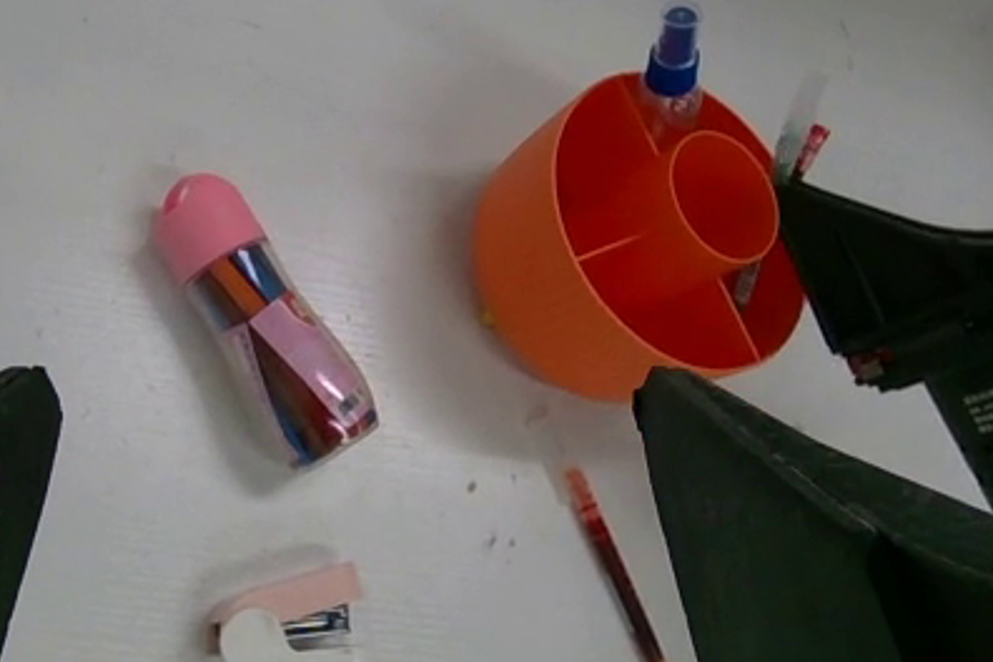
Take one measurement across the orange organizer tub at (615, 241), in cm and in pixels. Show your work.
Actual size ~ 13.7 cm
Edges: (477, 273), (774, 199)
Size in the image = sqrt((774 - 477)**2 + (273 - 199)**2) = 306 px
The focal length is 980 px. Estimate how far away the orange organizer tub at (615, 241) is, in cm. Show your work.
Distance from the camera = focal length * actual size / size in the image = 980 * 13.7 / 306 = 43.9 cm
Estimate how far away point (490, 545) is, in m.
0.45
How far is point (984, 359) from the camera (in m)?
0.39
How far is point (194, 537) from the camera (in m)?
0.40
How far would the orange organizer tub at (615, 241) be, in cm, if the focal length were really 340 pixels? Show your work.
Distance from the camera = focal length * actual size / size in the image = 340 * 13.7 / 306 = 15.2 cm
